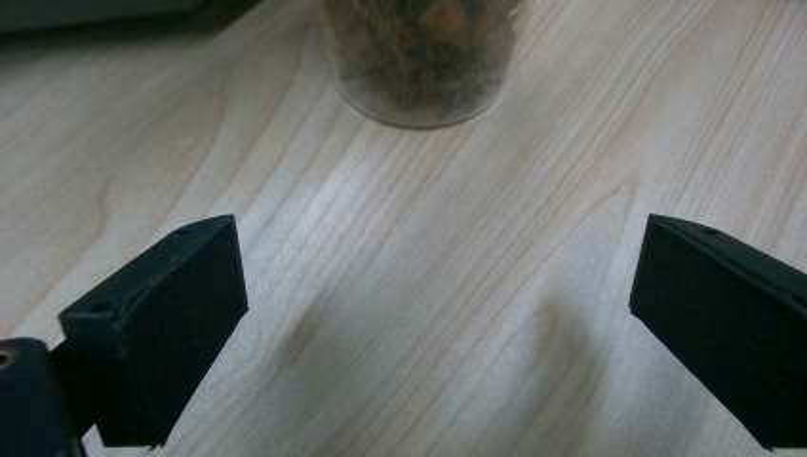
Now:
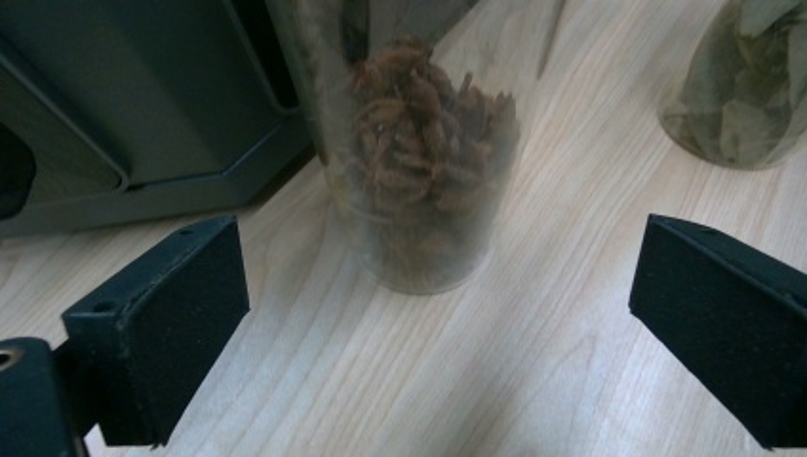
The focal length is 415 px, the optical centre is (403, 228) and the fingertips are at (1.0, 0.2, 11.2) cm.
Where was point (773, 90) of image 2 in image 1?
out of view
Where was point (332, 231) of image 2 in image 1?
[309, 59]
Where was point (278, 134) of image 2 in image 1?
out of view
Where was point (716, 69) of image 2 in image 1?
out of view
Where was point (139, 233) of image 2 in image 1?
[66, 58]
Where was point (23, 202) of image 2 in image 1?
out of view
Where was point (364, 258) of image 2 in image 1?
[349, 87]
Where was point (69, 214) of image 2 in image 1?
out of view
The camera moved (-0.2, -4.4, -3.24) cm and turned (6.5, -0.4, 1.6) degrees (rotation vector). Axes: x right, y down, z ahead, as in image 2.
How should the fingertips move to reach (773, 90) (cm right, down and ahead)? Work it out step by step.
In image 1: out of view, so can't triangulate
Depth by eye: about 16.1 cm
Right of the camera: about 14.5 cm
Down from the camera: about -5.4 cm
From the fingertips = (right, down, depth) - fingertips = (14.5, -5.4, 16.1) - (1.0, 0.2, 11.2) = (13.5, -5.6, 4.9) cm
Is that point where the fingertips would close? no
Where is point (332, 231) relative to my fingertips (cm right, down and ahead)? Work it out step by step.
In image 1: (309, 59)
Lens distortion: small
Corrected for the turn = (309, 59) rotated by (-6.5, 0.4, -1.6) degrees = (312, 114)
Disparity in y = 114 - 231 = -117 px
Pixels from centre = 114 - 228 = -114 px
Depth = (focal length * move down - pixels from centre * move ahead) / disparity = (415 * (-4.4) - (-114) * (-3.24)) / (-117) = (-1826 - 369.36) / (-117) = -2195.36 / (-117) = 18.8 cm
Right of the camera = (x - centre x) * depth / focal length = (332 - 403) * 18.8 / 415 = -3.2 cm
Down from the camera = (y - centre y) * depth / focal length = (231 - 228) * 18.8 / 415 = 0.1 cm
From the fingertips = (right, down, depth) - fingertips = (-3.2, 0.1, 18.8) - (1.0, 0.2, 11.2) = (-4.2, -0.1, 7.6) cm
Is that point where the fingertips would close? no
